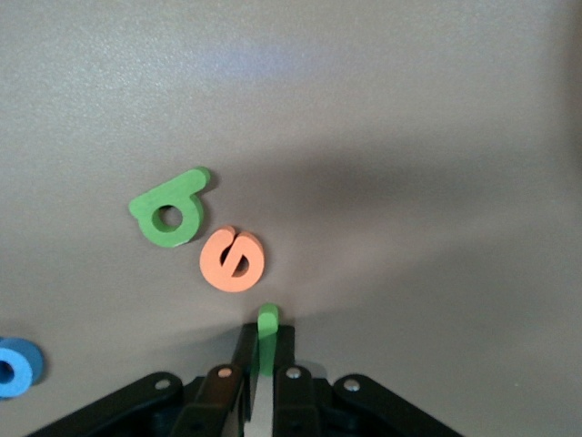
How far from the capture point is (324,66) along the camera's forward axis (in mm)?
132

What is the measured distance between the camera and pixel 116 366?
6.30 inches

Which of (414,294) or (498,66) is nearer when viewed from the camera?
(498,66)

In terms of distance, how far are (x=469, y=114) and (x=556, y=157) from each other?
0.042m

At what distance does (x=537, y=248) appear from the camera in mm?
151

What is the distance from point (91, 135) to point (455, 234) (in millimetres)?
153

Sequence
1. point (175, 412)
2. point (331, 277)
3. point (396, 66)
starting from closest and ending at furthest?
point (175, 412)
point (396, 66)
point (331, 277)

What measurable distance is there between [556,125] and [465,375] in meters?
0.117

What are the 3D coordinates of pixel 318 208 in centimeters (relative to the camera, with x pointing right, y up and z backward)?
(1.0, 0.5, -14.5)

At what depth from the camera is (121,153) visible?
137 millimetres

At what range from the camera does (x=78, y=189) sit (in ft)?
0.460

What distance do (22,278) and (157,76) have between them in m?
0.103

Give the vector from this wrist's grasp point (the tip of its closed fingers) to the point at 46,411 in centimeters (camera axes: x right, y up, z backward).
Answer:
(-10.6, -3.1, -0.1)

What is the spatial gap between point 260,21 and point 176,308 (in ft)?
0.396

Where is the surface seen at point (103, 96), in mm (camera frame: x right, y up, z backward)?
(-72, 47, -132)

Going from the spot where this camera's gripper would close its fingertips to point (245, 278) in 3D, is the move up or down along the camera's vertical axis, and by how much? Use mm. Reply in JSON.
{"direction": "up", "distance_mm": 36}

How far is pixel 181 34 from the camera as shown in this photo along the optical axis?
5.03 inches

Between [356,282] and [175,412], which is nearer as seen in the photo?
[175,412]

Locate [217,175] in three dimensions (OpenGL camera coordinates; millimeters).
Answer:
(-30, 18, -140)

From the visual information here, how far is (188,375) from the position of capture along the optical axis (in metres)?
0.162

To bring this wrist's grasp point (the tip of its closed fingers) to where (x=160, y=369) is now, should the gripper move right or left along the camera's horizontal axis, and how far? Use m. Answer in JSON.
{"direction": "left", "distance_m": 0.050}

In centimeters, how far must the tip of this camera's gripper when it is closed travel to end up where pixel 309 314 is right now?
2.6

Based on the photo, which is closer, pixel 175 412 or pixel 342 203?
pixel 175 412

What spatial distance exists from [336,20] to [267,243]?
89 mm

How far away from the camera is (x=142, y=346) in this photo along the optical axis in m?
0.158

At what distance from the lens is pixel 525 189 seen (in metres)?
0.145

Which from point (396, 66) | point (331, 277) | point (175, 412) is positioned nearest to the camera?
point (175, 412)
